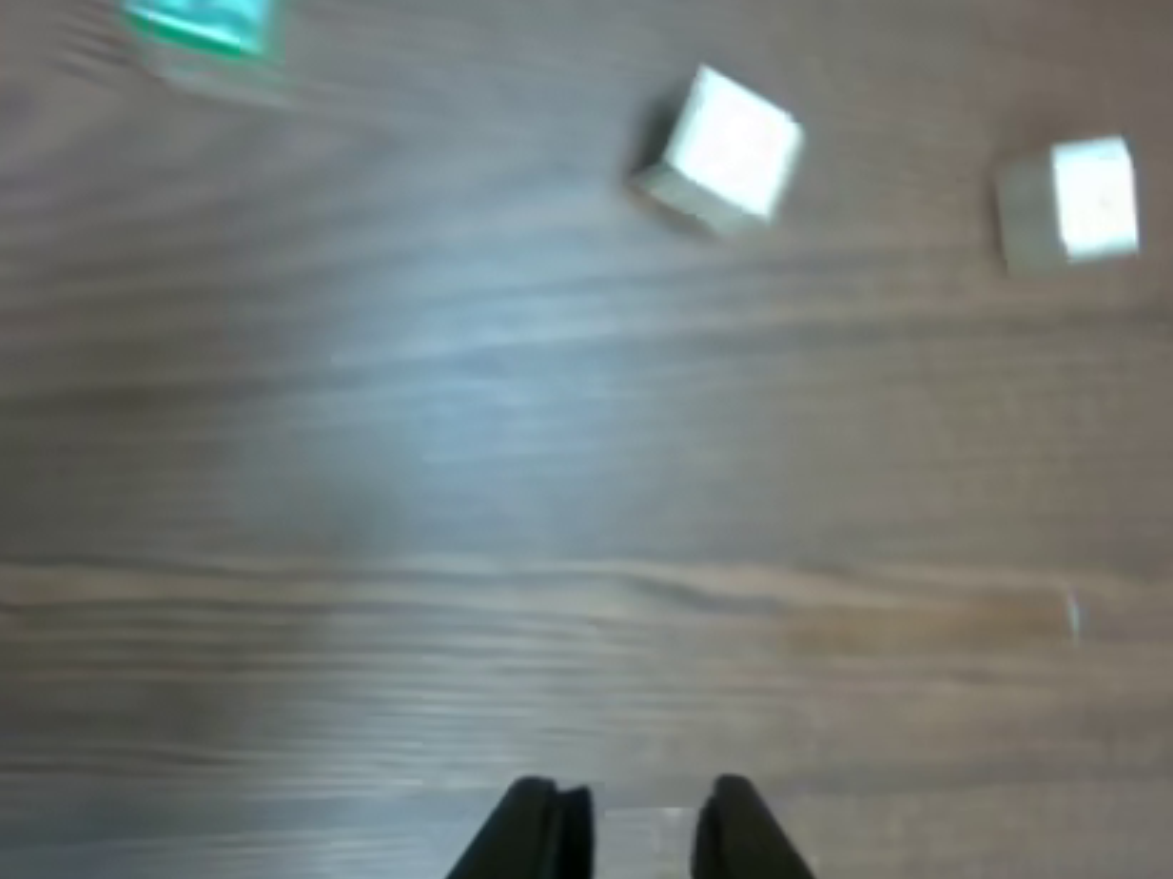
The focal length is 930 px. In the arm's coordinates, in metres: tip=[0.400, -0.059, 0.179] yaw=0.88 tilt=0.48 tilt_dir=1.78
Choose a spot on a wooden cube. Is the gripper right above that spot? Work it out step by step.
Wooden cube: pixel (1065, 186)
Going straight down, the gripper lands at: (408, 561)
Offset right in the image ~ 0.203 m
Offset up in the image ~ 0.117 m
Image right, in the arm's axes = (cos(yaw), sin(yaw)) = (cos(0.88), sin(0.88)) = (0.637, 0.771)
Image up, in the arm's axes = (-sin(yaw), cos(yaw)) = (-0.771, 0.637)
Move = offset right * image right + offset up * image up = 0.203 * (0.637, 0.771) + 0.117 * (-0.771, 0.637) = (0.039, 0.231) m
New position = tip + move = (0.400, -0.059) + (0.039, 0.231) = (0.439, 0.172) m
Distance to move = sqrt(0.039**2 + 0.231**2) = 0.234 m
Lined up (within 0.02 m)? 0.234 >= 0.02, so no
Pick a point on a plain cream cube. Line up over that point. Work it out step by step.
Plain cream cube: pixel (723, 172)
Going straight down, the gripper lands at: (408, 561)
Offset right in the image ~ 0.084 m
Offset up in the image ~ 0.111 m
Image right, in the arm's axes = (cos(yaw), sin(yaw)) = (cos(0.88), sin(0.88)) = (0.637, 0.771)
Image up, in the arm's axes = (-sin(yaw), cos(yaw)) = (-0.771, 0.637)
Move = offset right * image right + offset up * image up = 0.084 * (0.637, 0.771) + 0.111 * (-0.771, 0.637) = (-0.032, 0.135) m
New position = tip + move = (0.400, -0.059) + (-0.032, 0.135) = (0.368, 0.076) m
Distance to move = sqrt((-0.032)**2 + 0.135**2) = 0.139 m
Lined up already (within 0.02 m)? 0.139 >= 0.02, so no
